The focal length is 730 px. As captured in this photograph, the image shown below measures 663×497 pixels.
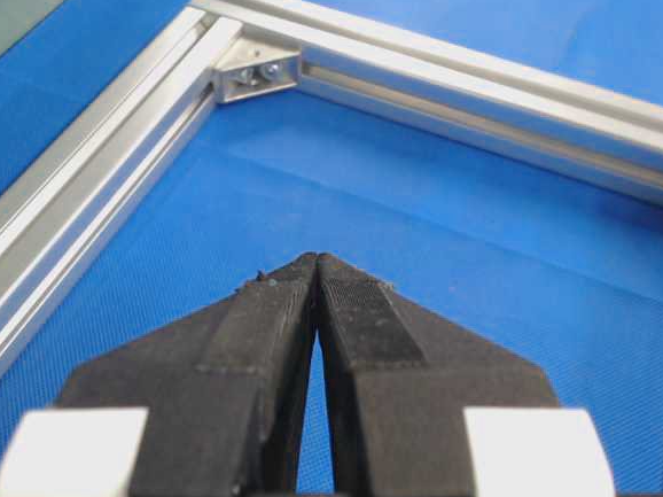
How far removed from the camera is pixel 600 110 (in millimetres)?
304

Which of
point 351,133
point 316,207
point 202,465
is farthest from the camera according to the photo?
point 351,133

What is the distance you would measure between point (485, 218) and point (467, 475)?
242 mm

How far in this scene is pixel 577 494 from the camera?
0.06 m

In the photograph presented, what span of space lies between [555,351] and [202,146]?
0.544 feet

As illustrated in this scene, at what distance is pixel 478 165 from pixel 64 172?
6.70 inches

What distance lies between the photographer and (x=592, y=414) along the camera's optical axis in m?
0.24

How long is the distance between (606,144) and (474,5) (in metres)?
0.14

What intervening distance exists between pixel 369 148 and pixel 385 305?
0.22m

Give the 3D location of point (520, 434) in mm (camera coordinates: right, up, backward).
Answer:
(17, -17, -67)

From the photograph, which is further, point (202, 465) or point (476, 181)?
point (476, 181)

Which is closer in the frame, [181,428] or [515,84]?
[181,428]

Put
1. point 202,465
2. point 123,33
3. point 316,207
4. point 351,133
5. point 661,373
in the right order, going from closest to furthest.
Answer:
1. point 202,465
2. point 661,373
3. point 316,207
4. point 351,133
5. point 123,33

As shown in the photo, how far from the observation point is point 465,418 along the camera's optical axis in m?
0.07

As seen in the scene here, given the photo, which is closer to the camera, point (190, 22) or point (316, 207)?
point (316, 207)

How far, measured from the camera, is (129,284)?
0.864ft

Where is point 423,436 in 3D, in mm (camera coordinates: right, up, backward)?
(8, -17, -66)

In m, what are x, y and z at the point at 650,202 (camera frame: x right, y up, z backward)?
(0.134, 0.019, -0.309)

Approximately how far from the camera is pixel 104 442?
6.5 cm

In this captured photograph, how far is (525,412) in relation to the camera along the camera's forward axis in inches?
2.72

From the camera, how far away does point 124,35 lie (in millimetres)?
361

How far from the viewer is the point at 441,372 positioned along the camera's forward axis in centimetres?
7.5

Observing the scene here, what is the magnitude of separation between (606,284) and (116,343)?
0.18 m
